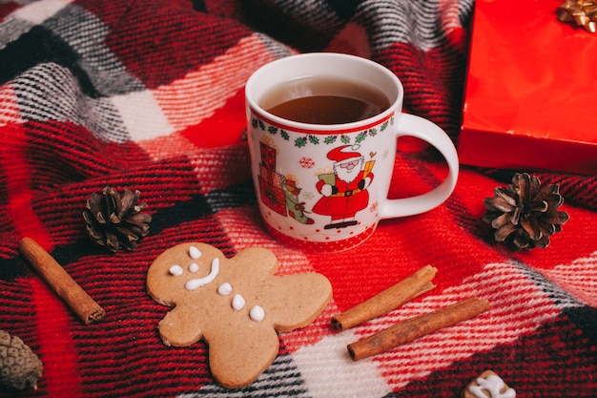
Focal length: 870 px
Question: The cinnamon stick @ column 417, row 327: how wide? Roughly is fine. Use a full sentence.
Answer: The cinnamon stick @ column 417, row 327 is roughly 0.01 meters across.

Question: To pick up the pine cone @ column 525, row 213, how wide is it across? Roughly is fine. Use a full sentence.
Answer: To grasp the pine cone @ column 525, row 213, the gripper must open about 0.04 meters.

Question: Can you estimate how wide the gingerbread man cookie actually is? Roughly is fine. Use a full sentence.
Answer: A grasp on the gingerbread man cookie requires a jaw opening of about 0.09 meters.

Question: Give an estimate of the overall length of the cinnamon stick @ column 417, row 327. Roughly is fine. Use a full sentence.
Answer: At full length, the cinnamon stick @ column 417, row 327 measures close to 0.07 meters.

